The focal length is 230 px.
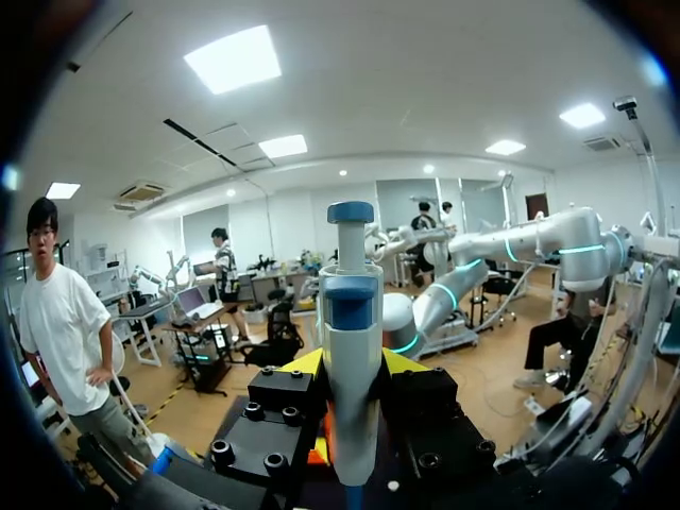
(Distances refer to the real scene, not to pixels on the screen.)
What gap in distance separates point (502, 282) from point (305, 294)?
7.955 ft

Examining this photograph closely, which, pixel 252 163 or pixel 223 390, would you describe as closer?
pixel 223 390

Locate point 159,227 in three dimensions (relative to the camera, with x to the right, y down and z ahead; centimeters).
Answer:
(-486.7, -97.1, 415.8)

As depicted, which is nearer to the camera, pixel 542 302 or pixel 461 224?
pixel 542 302

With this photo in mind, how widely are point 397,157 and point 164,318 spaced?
524.7cm

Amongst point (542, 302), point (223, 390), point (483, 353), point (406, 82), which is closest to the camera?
point (406, 82)

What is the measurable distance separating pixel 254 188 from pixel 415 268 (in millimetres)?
3551

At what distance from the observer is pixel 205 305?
1.992 m

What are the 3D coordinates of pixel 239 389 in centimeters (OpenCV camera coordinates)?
(-107.8, 119.7, 175.7)

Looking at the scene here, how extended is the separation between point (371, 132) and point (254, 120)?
1.559m

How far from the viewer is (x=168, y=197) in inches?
124.81

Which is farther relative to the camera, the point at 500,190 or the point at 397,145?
the point at 500,190

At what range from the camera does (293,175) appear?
12.829 ft

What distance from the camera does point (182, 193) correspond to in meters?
3.242

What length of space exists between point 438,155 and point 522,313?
3070 millimetres

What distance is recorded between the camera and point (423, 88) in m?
1.591

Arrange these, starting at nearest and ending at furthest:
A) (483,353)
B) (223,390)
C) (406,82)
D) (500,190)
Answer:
(406,82)
(223,390)
(483,353)
(500,190)

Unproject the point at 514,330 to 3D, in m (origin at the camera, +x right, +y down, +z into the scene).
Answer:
(1.974, 0.785, 2.115)

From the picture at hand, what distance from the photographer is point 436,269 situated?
2.482 meters

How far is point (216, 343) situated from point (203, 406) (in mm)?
943

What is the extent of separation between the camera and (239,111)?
1.585m

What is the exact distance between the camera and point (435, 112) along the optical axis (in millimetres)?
2076

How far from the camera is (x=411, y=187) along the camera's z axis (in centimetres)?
524.5
